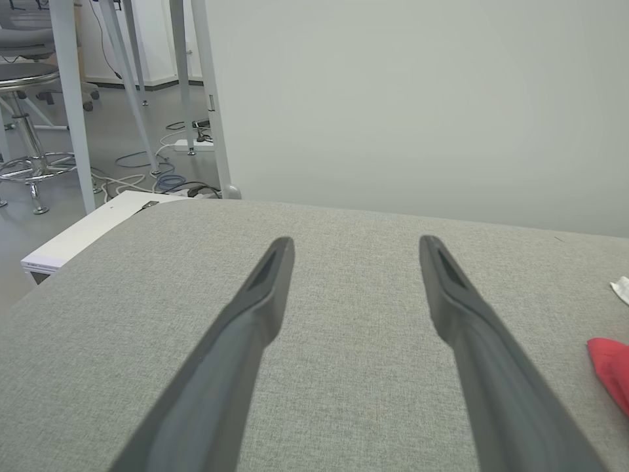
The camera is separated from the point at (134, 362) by 27 cm.
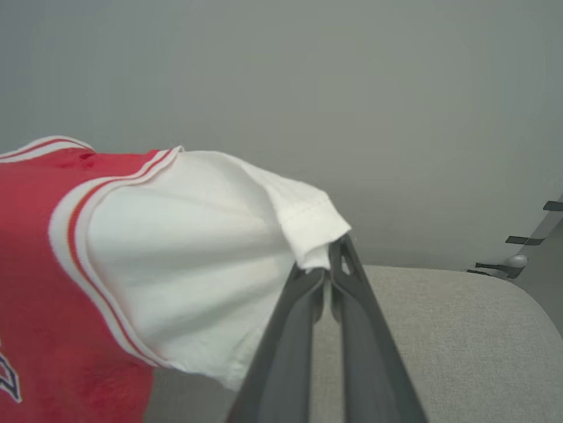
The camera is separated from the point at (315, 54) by 35 cm.
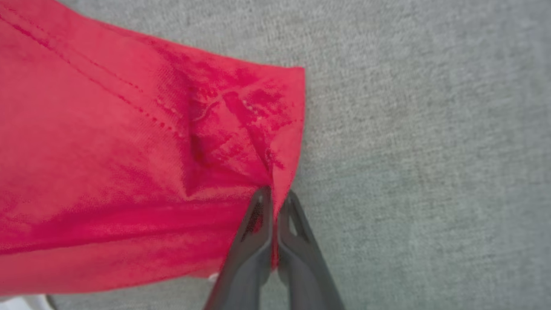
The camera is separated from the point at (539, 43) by 9 cm.
